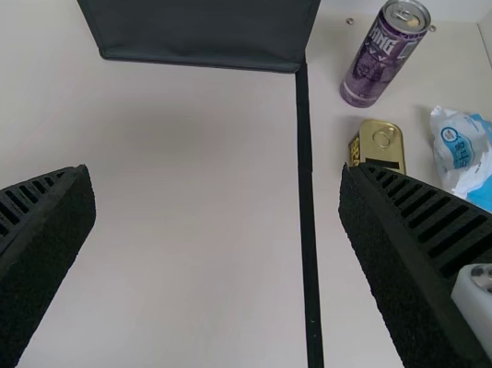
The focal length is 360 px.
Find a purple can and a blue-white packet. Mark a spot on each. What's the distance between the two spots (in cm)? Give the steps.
Purple can: at (401, 25), depth ≈ 39.3 cm
Blue-white packet: at (473, 170), depth ≈ 41.9 cm
Difference across the image ≈ 18.7 cm
Depth difference = 41.9 - 39.3 = 2.6 cm
Distance = √(difference across the image² + depth difference²) = √(18.7² + 2.6²) = 18.9 cm
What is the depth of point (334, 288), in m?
0.412
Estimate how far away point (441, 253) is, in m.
0.074
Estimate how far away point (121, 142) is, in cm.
47.0
